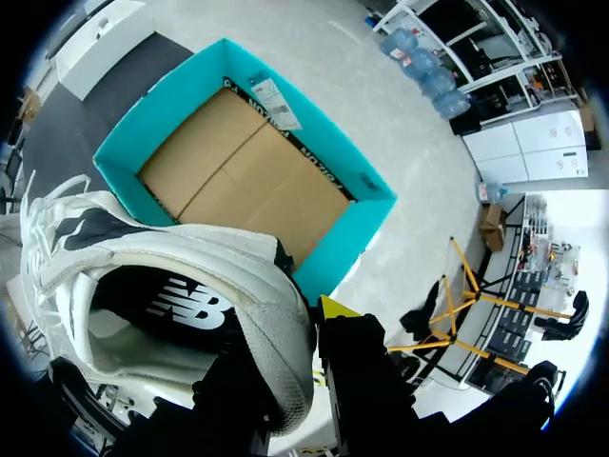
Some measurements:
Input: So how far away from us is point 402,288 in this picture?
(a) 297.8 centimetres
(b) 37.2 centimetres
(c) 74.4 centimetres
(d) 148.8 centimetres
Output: d
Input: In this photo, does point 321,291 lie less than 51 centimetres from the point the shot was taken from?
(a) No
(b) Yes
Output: b
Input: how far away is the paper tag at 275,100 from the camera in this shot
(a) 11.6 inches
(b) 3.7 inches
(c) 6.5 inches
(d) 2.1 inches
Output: a
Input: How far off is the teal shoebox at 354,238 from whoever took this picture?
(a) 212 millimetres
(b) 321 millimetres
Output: b
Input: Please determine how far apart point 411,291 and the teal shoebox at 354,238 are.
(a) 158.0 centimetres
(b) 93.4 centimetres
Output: a
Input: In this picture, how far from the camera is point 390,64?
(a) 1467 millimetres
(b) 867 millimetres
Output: a
